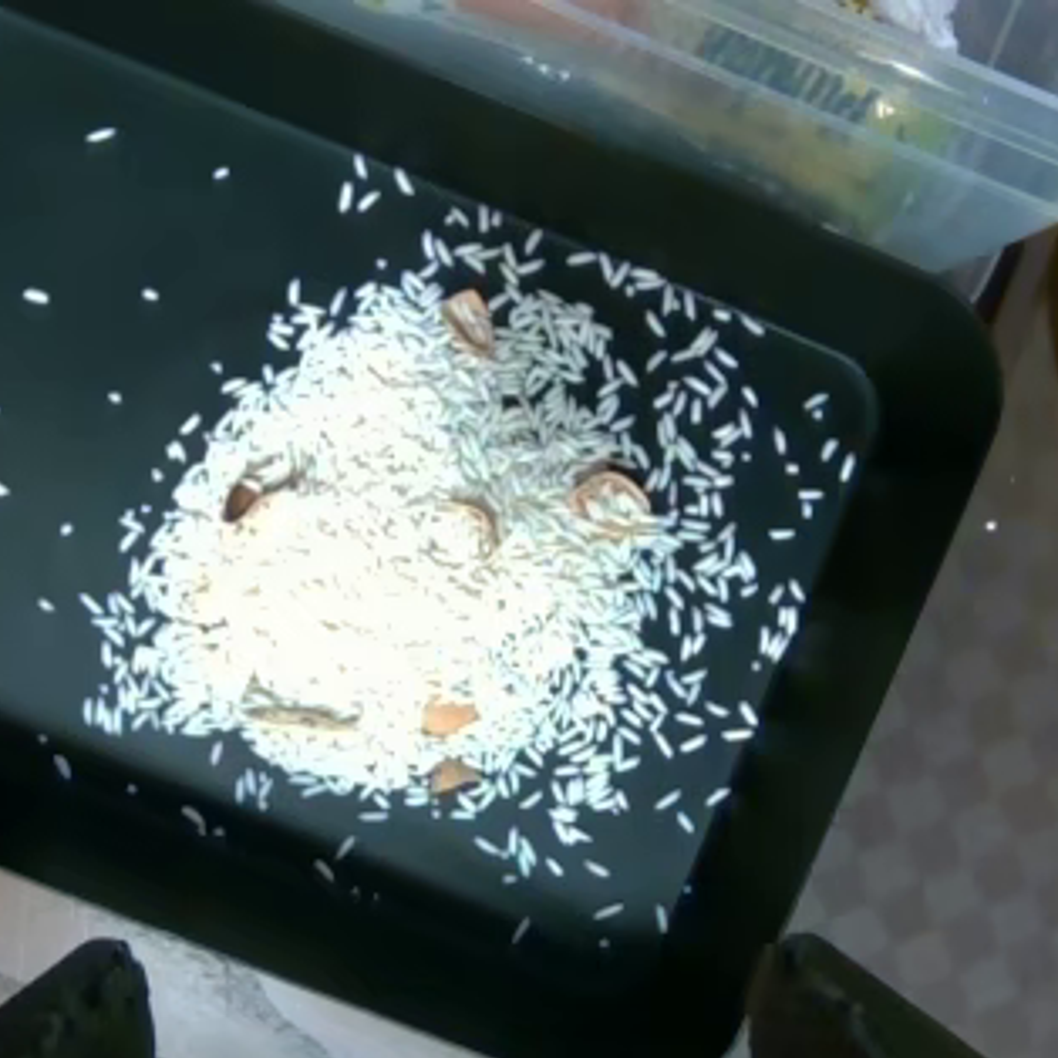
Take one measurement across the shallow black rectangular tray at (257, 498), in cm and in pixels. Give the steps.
True size ≈ 18.9 cm
Edges: (99, 901), (423, 76)
Size in the image = √((423 − 99)² + (901 − 76)²) = 886 px
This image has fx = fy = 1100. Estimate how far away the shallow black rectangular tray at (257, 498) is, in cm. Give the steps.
Depth = focal length × true size / size in the image = 1100 × 18.9 / 886 = 23.5 cm
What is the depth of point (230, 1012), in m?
0.274
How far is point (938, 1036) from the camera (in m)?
0.072
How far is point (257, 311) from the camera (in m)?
0.259
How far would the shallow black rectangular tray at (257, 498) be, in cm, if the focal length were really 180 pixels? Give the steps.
Depth = focal length × true size / size in the image = 180 × 18.9 / 886 = 3.8 cm
